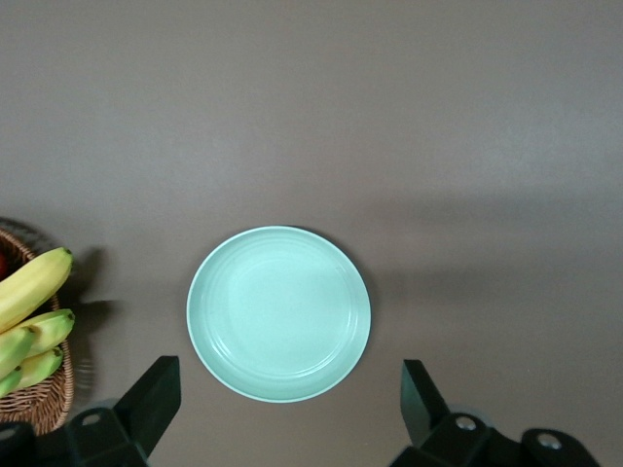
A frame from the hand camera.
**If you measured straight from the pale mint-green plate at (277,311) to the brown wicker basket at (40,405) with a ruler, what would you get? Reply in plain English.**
The distance separating the pale mint-green plate at (277,311) and the brown wicker basket at (40,405) is roughly 30.5 cm.

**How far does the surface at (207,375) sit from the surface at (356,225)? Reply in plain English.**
The vector from the surface at (356,225) to the surface at (207,375) has a length of 24.9 cm.

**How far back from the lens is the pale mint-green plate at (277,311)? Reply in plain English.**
The image puts the pale mint-green plate at (277,311) at a depth of 42.8 cm.

